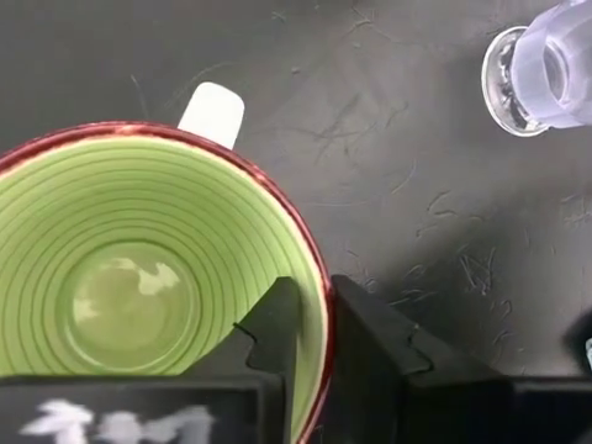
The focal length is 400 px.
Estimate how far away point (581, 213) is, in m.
0.268
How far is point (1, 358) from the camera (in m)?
0.101
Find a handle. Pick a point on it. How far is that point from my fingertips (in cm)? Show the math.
Where the fingertips would meet: at (312, 294), depth ≈ 10.9 cm
Handle: at (212, 114), depth ≈ 19.1 cm
Ahead = object depth − fingertip depth = 19.1 − 10.9 = 8.2 cm
Right of the fingertips ≈ -3.9 cm
Down from the fingertips ≈ -7.1 cm
Distance = √(ahead² + right² + down²) = √(8.2² + (-3.9)² + (-7.1)²) = 11.5 cm
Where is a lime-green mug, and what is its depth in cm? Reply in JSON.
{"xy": [111, 284], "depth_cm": 12.9}
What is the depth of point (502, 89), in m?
0.233
